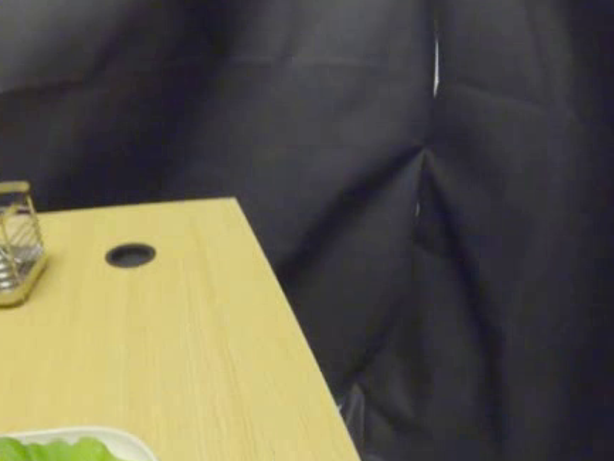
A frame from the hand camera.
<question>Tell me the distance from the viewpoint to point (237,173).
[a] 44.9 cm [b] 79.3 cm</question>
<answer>[b] 79.3 cm</answer>
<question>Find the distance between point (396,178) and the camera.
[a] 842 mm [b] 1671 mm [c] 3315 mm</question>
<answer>[a] 842 mm</answer>
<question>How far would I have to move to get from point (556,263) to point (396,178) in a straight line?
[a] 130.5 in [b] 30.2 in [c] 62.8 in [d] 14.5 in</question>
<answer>[d] 14.5 in</answer>
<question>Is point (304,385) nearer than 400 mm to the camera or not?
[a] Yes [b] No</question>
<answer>[a] Yes</answer>
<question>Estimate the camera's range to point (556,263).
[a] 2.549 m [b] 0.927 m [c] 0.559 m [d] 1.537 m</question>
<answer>[c] 0.559 m</answer>
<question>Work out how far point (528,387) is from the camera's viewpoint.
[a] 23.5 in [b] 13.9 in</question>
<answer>[a] 23.5 in</answer>
